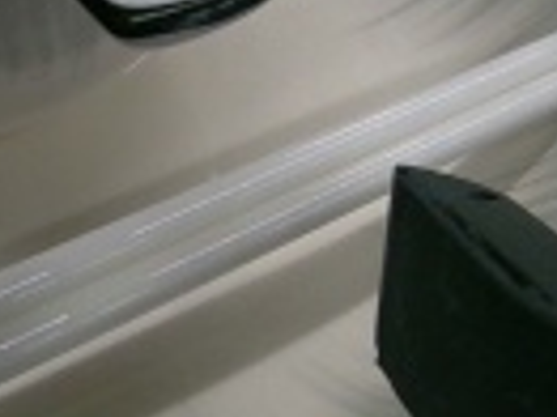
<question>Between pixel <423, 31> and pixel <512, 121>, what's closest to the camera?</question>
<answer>pixel <512, 121></answer>
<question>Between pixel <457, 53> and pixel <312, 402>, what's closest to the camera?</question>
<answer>pixel <312, 402></answer>
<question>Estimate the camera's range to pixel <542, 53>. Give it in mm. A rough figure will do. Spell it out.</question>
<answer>one hundred forty-five millimetres</answer>
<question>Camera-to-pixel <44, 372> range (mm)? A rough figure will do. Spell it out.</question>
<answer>one hundred forty-one millimetres</answer>
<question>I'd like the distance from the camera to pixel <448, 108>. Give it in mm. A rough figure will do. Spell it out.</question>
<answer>one hundred thirty millimetres</answer>
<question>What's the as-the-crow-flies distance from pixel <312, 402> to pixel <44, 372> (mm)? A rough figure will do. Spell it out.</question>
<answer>forty-one millimetres</answer>
